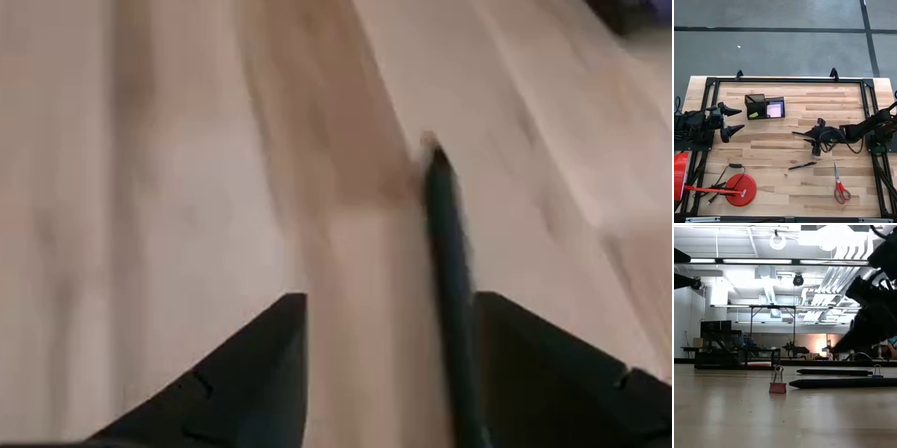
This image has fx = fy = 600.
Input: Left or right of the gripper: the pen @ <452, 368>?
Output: Right.
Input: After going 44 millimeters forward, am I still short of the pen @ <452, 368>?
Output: No.
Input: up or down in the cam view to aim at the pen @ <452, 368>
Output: Down.
